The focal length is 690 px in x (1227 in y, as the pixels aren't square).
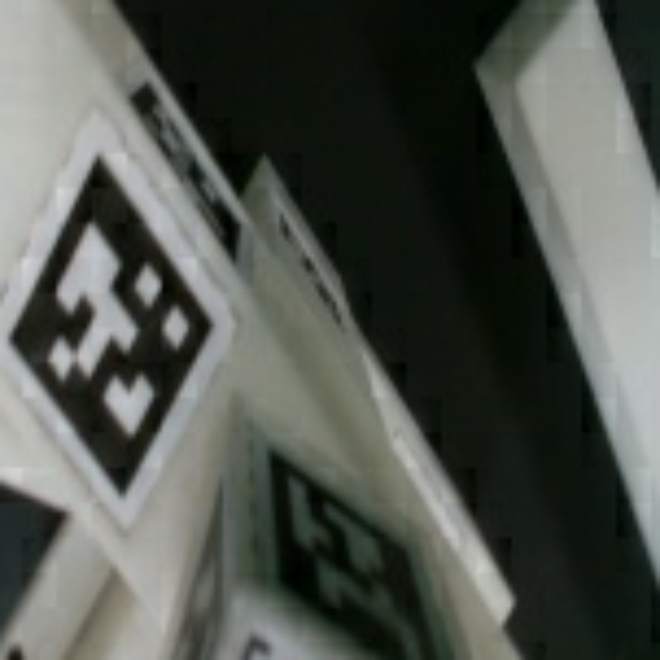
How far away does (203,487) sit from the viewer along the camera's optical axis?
0.096 metres

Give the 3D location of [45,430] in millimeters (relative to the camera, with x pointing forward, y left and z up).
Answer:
(93, 39, -8)

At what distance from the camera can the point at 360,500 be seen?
0.091 metres

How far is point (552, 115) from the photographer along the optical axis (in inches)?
6.50

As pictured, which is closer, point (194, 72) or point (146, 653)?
point (146, 653)

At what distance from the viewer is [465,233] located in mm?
200

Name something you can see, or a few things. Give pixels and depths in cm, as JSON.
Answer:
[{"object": "white bar", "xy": [631, 268], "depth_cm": 17.3}]

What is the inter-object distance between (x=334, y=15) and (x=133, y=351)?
109mm

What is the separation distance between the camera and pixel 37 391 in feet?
0.302

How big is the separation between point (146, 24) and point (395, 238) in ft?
0.249

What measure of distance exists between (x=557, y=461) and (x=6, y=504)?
0.541 ft

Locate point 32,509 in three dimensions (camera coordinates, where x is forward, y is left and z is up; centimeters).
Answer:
(19.9, 8.8, -3.0)

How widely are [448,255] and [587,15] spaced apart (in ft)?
0.174

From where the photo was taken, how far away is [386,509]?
0.094 m

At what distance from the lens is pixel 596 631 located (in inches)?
8.91

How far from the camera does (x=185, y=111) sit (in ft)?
0.608

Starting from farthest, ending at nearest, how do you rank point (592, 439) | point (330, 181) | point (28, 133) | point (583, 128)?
point (592, 439), point (330, 181), point (583, 128), point (28, 133)

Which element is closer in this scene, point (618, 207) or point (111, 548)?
point (111, 548)
